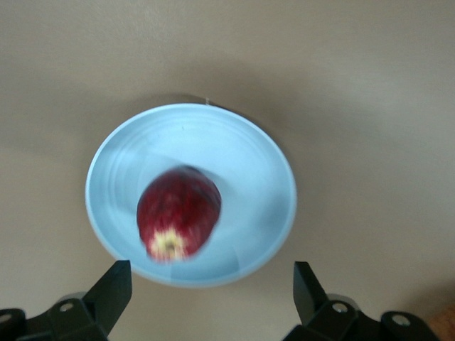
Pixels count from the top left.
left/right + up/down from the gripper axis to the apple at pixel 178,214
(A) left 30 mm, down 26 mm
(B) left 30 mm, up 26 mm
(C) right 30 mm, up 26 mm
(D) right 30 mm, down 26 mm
B
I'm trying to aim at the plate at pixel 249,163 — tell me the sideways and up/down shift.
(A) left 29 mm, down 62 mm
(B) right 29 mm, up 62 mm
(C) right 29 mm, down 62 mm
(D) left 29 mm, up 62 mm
B
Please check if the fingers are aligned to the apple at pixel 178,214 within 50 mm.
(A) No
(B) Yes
B
